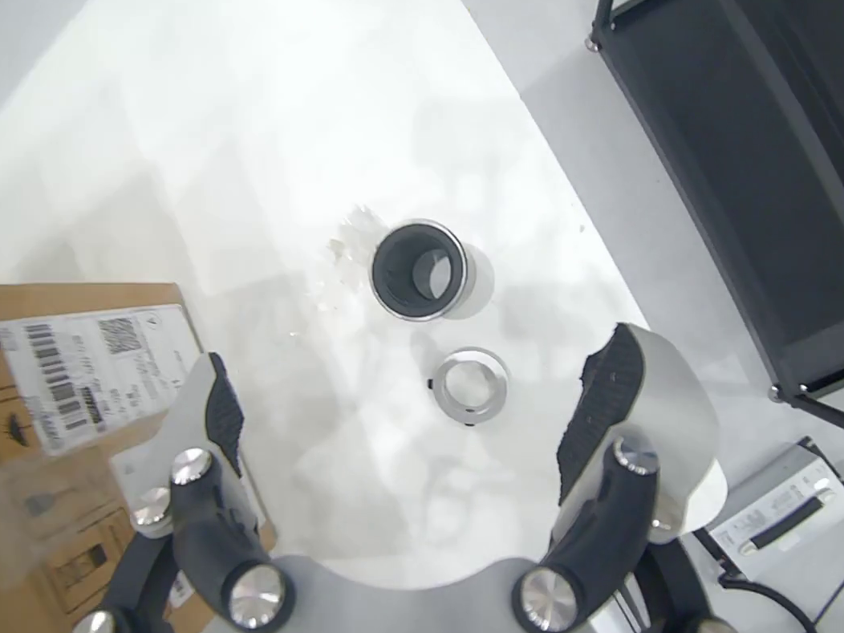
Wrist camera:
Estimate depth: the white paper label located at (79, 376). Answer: It's 215 mm away.
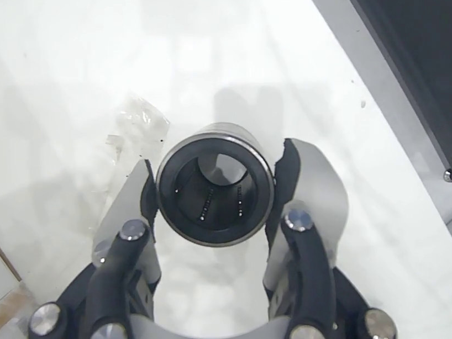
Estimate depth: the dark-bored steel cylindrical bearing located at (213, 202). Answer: It's 128 mm away.
